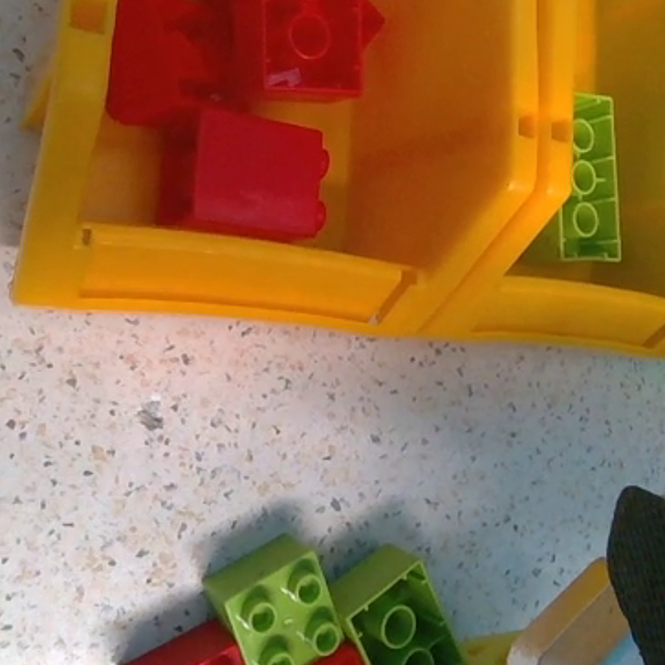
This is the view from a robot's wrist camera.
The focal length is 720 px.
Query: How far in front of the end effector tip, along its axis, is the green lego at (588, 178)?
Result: Close to 191 mm.
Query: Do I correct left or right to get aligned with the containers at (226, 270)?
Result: Looks like left.
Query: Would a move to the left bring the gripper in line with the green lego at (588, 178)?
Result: no
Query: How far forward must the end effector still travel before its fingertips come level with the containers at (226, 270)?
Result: Approximately 98 mm.
